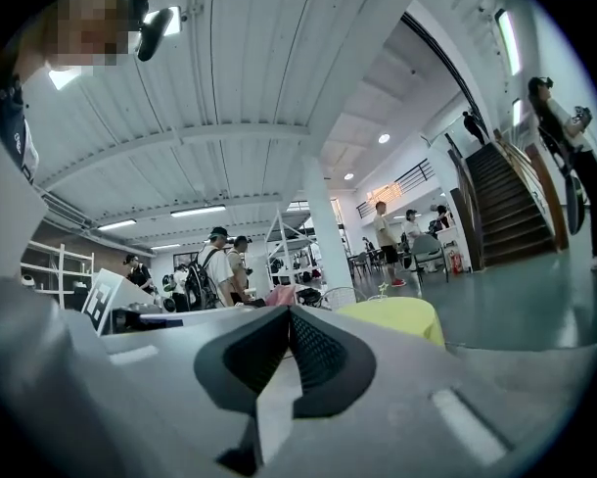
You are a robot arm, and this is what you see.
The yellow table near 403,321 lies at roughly 59.0 cm from the camera.
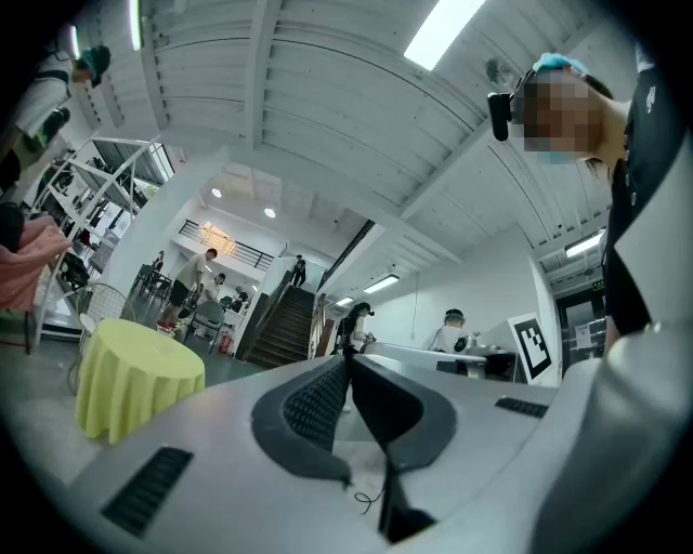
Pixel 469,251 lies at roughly 213.2 cm from the camera.
